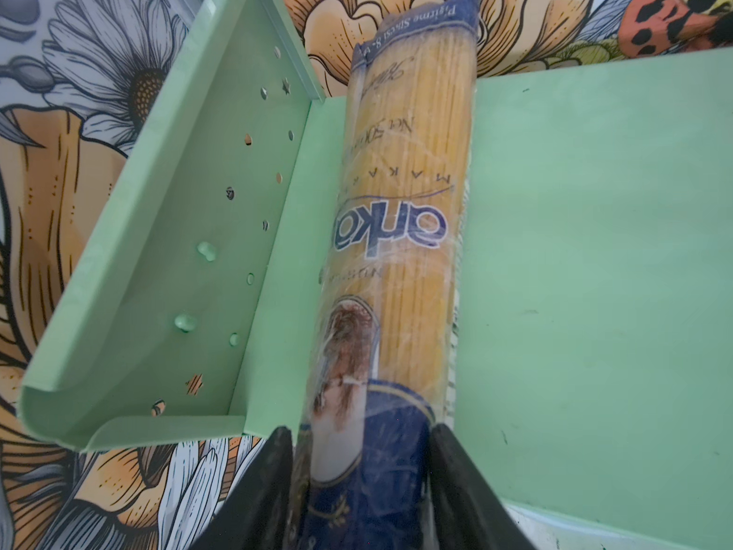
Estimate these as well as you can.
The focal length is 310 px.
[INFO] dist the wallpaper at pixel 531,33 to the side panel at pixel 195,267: 0.286 m
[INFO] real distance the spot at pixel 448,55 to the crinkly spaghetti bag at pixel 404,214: 0.080 m
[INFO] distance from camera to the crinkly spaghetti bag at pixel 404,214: 0.116 m
